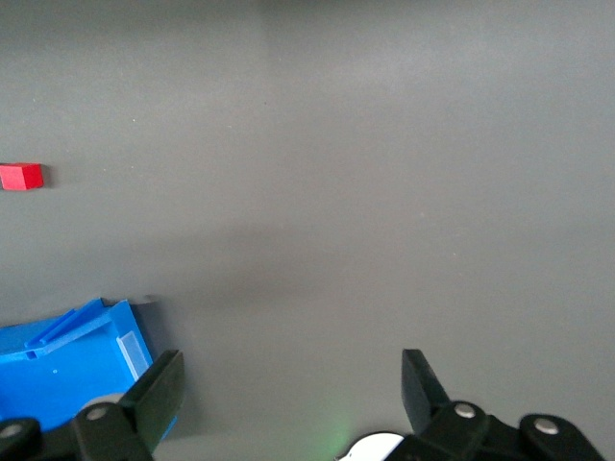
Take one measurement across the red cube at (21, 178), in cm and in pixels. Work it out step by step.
True size ≈ 3.9 cm
Endpoints: (21, 163), (21, 189)
Size in the image = 189 - 163 = 26 px
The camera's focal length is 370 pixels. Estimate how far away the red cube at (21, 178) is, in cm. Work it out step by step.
Depth = focal length * true size / size in the image = 370 * 3.9 / 26 = 55.5 cm
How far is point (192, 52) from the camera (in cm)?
51.7
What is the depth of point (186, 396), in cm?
69.4
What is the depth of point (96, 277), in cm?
62.6
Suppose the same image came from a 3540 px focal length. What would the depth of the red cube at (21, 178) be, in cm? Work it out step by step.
Depth = focal length * true size / size in the image = 3540 * 3.9 / 26 = 531.0 cm
